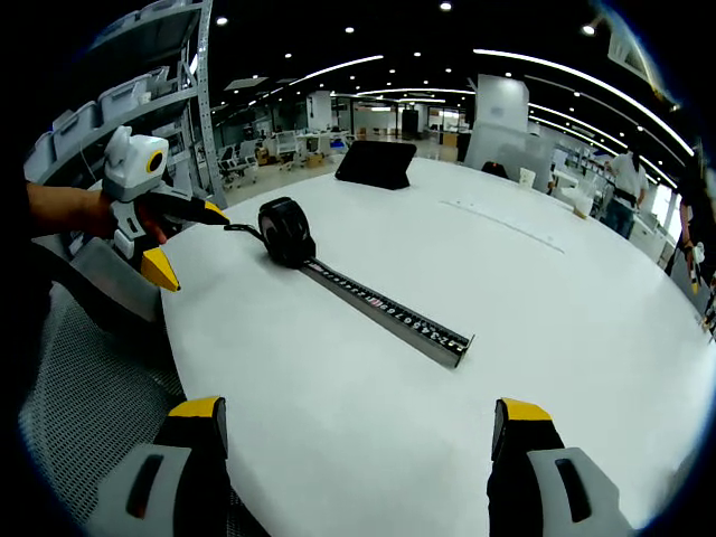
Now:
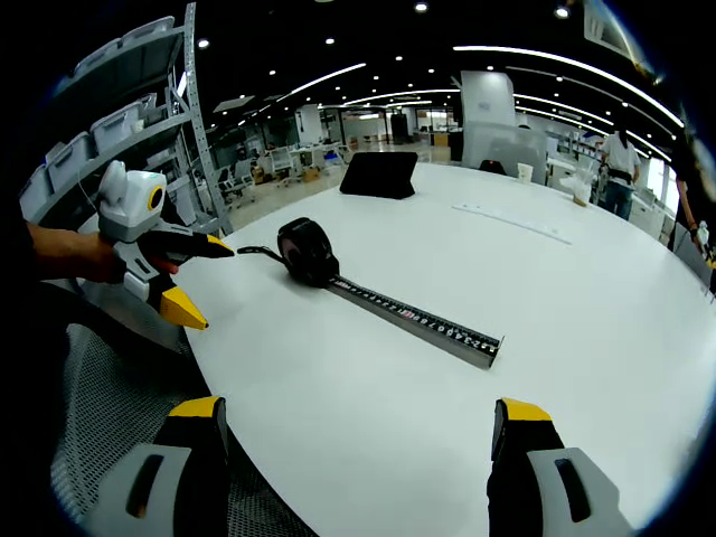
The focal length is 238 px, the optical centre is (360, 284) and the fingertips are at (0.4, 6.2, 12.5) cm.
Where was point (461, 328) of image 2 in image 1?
[429, 322]
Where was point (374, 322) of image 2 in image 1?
[343, 308]
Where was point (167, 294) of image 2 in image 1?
[147, 254]
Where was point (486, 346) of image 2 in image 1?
[453, 344]
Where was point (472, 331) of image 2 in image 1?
[441, 327]
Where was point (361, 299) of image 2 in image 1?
[332, 283]
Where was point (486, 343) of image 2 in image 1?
[454, 341]
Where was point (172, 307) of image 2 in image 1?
[151, 267]
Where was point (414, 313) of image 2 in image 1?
[382, 302]
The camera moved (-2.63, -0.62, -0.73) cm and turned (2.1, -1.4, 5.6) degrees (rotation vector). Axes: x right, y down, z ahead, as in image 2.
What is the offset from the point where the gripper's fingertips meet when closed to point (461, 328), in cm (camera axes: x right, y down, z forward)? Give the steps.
In image 1: (429, 322)
Lens distortion: too large to triangulate
Depth: about 21.9 cm
Right of the camera: about 10.0 cm
Down from the camera: about 4.4 cm
From the fingertips = (right, down, depth) - fingertips = (10.0, 4.4, 21.9) - (0.4, 6.2, 12.5) = (9.6, -1.8, 9.4) cm
Between the fingers? no
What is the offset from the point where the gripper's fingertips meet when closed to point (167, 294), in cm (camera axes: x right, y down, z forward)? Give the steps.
In image 1: (147, 254)
Lens distortion: too large to triangulate
Depth: about 15.3 cm
Right of the camera: about -16.5 cm
Down from the camera: about 0.9 cm
From the fingertips = (right, down, depth) - fingertips = (-16.5, 0.9, 15.3) - (0.4, 6.2, 12.5) = (-16.9, -5.3, 2.8) cm
Between the fingers? no
